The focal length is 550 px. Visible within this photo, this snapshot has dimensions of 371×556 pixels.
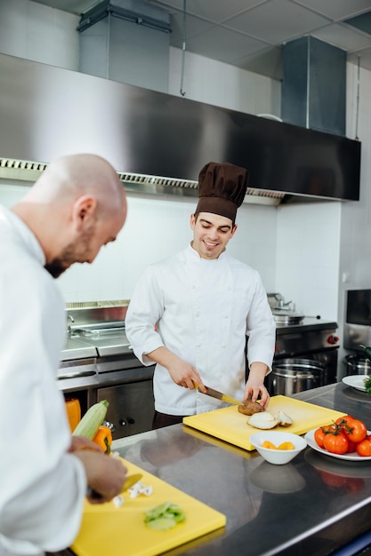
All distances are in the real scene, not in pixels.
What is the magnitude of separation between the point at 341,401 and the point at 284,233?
9.24 feet

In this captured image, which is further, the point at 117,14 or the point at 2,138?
the point at 117,14

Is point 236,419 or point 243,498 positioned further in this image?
point 236,419

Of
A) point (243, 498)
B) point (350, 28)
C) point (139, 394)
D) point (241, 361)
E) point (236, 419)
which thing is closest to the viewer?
point (243, 498)

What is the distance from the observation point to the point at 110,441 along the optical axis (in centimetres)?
155

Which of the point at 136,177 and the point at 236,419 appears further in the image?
the point at 136,177

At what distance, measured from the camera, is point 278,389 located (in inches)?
145

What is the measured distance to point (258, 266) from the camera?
4.82m

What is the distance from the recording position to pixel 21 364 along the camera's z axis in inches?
30.9

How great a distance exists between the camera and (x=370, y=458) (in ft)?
5.11

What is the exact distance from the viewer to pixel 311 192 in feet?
13.6

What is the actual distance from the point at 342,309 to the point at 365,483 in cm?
311

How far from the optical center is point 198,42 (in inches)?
162

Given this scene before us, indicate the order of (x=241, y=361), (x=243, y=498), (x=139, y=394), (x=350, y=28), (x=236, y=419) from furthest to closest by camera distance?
(x=350, y=28) → (x=139, y=394) → (x=241, y=361) → (x=236, y=419) → (x=243, y=498)

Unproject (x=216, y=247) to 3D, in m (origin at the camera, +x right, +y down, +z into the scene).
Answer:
(0.14, -0.13, 2.42)

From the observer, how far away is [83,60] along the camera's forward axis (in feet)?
11.9

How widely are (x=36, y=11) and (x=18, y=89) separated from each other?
101cm

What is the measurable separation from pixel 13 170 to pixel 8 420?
8.69ft

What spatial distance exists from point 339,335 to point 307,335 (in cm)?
46

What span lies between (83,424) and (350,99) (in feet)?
13.4

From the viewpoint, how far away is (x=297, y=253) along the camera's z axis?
188 inches

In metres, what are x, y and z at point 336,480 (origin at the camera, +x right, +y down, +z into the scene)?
(0.40, 0.54, 1.48)

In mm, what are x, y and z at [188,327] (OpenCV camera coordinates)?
(12, 217, 2434)
